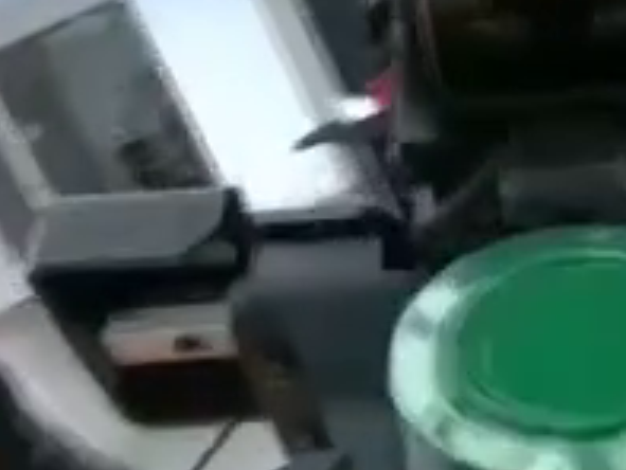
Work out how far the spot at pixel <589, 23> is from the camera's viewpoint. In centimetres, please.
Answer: 16.1 cm
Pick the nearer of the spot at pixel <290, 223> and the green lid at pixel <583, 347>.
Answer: the green lid at pixel <583, 347>
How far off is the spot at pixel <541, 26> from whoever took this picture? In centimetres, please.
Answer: 16.2 cm
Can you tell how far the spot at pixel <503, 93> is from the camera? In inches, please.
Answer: 7.1 in
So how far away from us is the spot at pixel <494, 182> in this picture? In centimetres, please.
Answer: 18.2 cm
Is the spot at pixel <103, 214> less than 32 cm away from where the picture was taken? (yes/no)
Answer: yes
